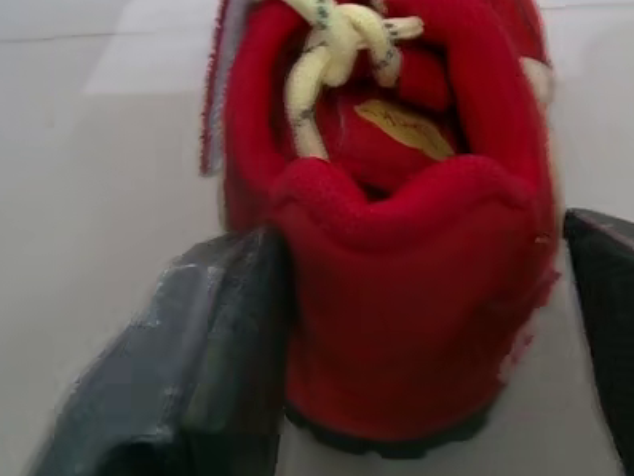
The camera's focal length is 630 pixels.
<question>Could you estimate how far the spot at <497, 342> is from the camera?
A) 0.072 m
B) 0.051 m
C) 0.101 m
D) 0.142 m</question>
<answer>C)</answer>
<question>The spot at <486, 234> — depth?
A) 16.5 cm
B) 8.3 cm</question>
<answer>B)</answer>
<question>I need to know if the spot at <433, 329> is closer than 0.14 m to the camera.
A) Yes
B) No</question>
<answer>A)</answer>
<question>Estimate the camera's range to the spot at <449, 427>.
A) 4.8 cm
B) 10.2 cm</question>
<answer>B)</answer>
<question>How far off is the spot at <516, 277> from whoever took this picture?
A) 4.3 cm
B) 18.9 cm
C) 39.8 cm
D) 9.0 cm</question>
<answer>D)</answer>
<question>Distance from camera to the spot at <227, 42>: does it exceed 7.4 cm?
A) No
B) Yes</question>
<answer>B)</answer>
